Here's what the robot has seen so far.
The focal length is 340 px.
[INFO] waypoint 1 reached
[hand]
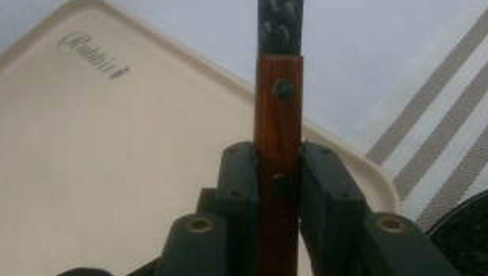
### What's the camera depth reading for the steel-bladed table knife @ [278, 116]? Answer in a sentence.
From the lens, the steel-bladed table knife @ [278, 116] is about 81 millimeters away.

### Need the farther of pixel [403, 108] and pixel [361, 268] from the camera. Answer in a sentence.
Checking pixel [403, 108] against pixel [361, 268], the farther from the camera turns out to be pixel [403, 108].

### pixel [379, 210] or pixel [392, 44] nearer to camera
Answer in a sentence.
Looking at pixel [379, 210] and pixel [392, 44], the camera sits closer to pixel [379, 210].

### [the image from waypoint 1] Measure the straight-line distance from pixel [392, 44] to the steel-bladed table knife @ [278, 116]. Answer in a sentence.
The actual distance between pixel [392, 44] and the steel-bladed table knife @ [278, 116] is close to 214 millimeters.

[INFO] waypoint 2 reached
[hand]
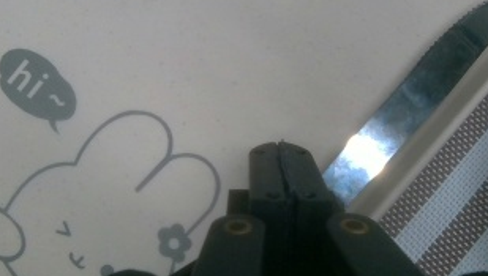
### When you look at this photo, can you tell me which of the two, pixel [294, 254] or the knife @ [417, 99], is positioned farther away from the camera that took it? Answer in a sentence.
Ranking pixel [294, 254] and the knife @ [417, 99] by depth, the farther comes out as the knife @ [417, 99].

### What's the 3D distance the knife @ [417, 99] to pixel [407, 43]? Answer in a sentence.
The distance separating the knife @ [417, 99] and pixel [407, 43] is roughly 23 millimeters.

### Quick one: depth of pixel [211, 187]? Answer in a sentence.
The photo places pixel [211, 187] at a depth of 119 millimeters.

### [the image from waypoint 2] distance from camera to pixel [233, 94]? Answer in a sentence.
Along the camera's viewing axis, pixel [233, 94] is 124 millimeters out.

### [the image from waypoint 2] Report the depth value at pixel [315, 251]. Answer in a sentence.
In camera coordinates, pixel [315, 251] has a depth of 76 millimeters.

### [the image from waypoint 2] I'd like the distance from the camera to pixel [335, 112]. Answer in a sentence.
By my estimate, pixel [335, 112] is 125 millimeters from the camera.

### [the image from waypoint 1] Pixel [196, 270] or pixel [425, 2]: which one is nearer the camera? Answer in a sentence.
Between pixel [196, 270] and pixel [425, 2], the one more in the foreground is pixel [196, 270].

